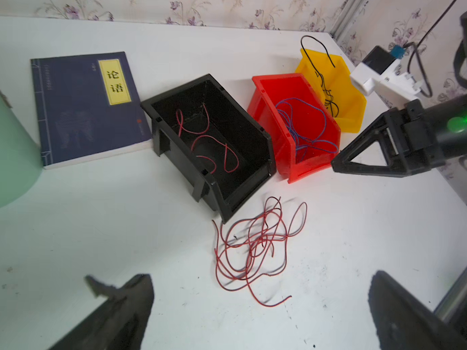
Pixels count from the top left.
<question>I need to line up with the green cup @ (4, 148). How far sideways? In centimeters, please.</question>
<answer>About 25.4 cm to the left, I think.</answer>
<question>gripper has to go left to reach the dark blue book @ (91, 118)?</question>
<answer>Yes.</answer>
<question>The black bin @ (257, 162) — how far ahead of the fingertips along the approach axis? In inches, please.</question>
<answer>Something like 10.6 in.</answer>
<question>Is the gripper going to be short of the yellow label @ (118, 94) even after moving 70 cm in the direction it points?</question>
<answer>No.</answer>
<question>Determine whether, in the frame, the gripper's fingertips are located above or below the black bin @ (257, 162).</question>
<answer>In the frame, the gripper's fingertips are below the black bin @ (257, 162).</answer>
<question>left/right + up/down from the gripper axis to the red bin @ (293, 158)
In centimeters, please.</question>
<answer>The alignment correction needed for the red bin @ (293, 158) in the gripper frame is 5.1 cm to the right and 8.0 cm down.</answer>
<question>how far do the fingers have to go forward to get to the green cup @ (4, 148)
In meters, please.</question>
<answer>About 0.140 m along the axis.</answer>
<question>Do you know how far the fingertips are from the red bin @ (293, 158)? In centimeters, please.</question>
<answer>Something like 27.4 cm.</answer>
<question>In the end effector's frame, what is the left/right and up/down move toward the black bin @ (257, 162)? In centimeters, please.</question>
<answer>Move the gripper 0.6 cm to the left and 9.4 cm down.</answer>
